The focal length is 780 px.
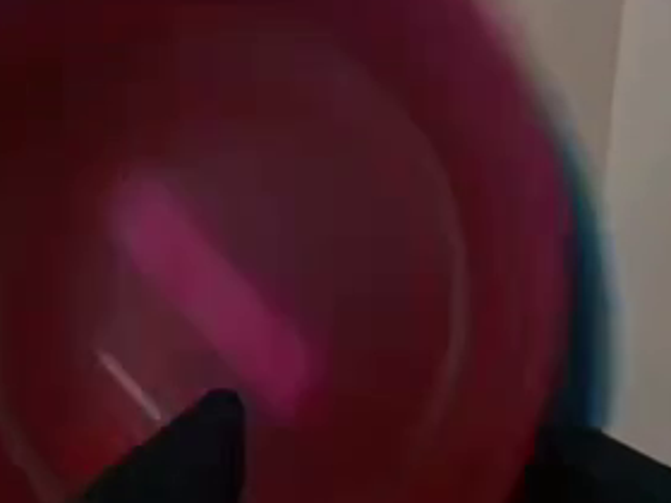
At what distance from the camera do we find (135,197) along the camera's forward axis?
0.460 feet

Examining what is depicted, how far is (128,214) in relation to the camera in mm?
140

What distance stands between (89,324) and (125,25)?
0.05 metres

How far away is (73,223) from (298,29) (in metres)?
0.05

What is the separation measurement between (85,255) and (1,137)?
0.083ft

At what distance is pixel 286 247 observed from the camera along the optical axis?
0.447ft

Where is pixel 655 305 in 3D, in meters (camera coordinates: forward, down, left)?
(0.252, 0.018, -0.102)

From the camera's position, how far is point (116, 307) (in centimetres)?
13.8

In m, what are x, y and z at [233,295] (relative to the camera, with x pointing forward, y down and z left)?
(0.136, 0.008, 0.018)

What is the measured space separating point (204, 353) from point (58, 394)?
0.03 m

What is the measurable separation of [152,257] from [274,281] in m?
0.02

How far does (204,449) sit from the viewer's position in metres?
0.08

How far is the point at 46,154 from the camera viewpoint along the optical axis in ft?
0.46

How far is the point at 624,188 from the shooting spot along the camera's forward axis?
0.891ft

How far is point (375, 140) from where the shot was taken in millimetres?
132

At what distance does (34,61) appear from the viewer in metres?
0.13

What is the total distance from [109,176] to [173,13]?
0.102 feet

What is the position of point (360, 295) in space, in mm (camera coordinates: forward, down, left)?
(131, 8, -4)
